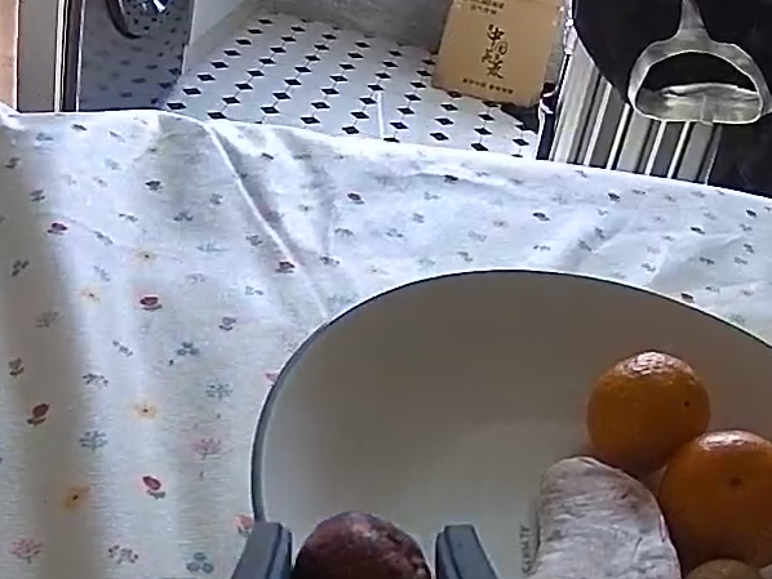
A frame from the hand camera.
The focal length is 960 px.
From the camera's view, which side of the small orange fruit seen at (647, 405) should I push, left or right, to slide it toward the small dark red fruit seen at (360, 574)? right
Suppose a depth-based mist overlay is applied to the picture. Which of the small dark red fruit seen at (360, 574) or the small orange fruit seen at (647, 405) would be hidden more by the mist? the small orange fruit
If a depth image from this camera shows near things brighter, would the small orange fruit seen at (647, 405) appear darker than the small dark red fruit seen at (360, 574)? yes
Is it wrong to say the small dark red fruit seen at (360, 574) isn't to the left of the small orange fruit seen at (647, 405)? yes
